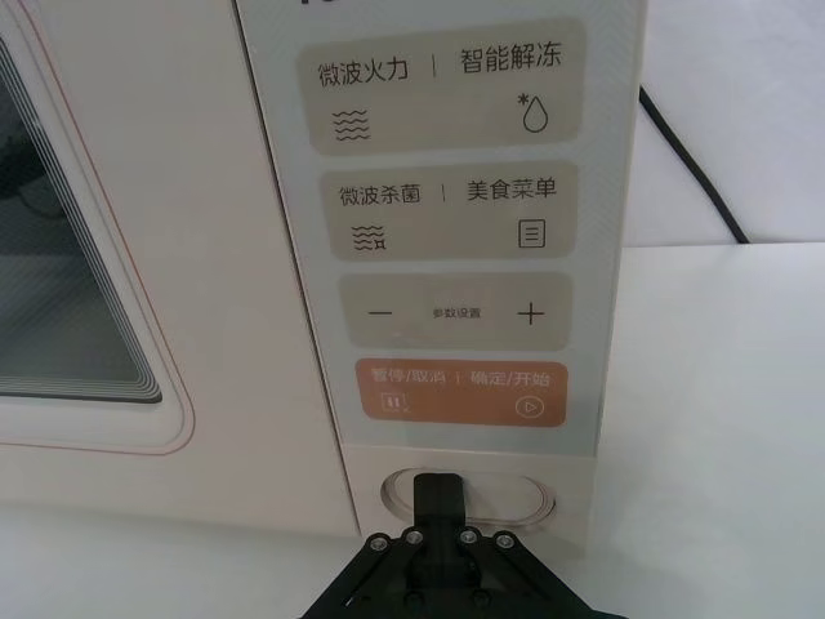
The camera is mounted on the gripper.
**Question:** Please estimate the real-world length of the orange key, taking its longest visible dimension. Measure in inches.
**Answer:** 2.3

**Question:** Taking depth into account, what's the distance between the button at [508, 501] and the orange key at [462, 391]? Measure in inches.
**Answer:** 1.9

